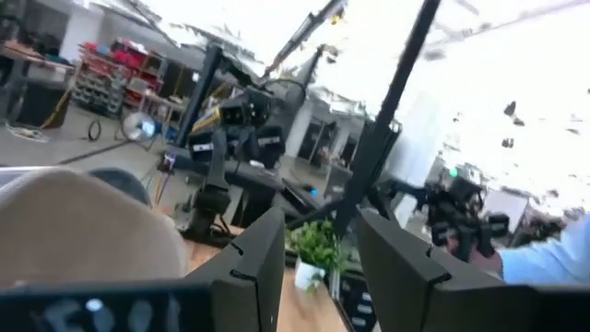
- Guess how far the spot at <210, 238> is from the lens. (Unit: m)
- 0.634 m.
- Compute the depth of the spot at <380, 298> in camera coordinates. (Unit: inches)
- 3.3 in.
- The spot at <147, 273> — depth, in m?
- 0.245 m.
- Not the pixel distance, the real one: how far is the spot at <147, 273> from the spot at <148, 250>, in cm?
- 1.8 cm.
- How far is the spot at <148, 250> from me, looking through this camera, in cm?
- 24.9 cm.
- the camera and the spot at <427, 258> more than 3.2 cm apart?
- Yes.
